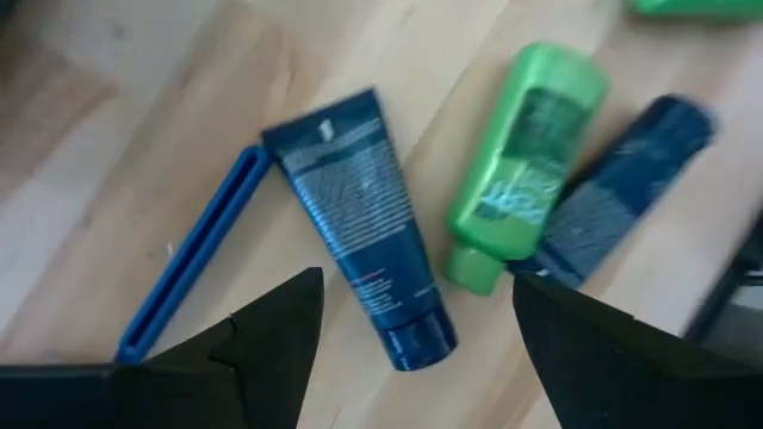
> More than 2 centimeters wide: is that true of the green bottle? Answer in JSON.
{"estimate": true}
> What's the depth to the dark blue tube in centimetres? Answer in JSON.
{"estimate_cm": 13.7}
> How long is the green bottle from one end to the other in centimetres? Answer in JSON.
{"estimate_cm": 9.8}
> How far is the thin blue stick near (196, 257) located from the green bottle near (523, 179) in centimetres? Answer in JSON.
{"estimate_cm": 12.2}
